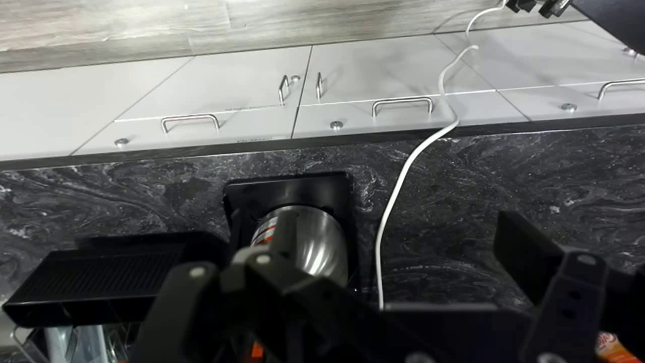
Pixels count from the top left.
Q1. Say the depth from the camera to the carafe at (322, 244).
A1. approx. 57.2 cm

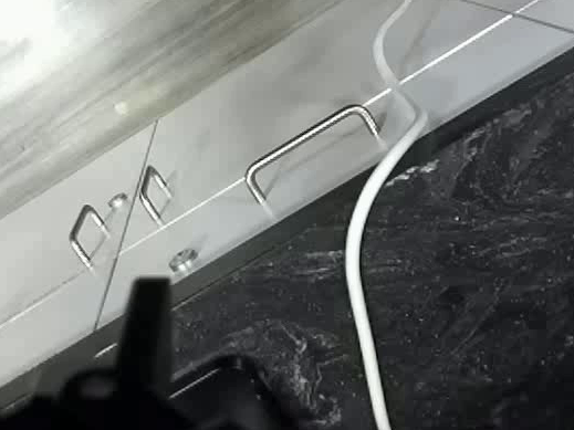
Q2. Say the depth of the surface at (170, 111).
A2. approx. 140.7 cm

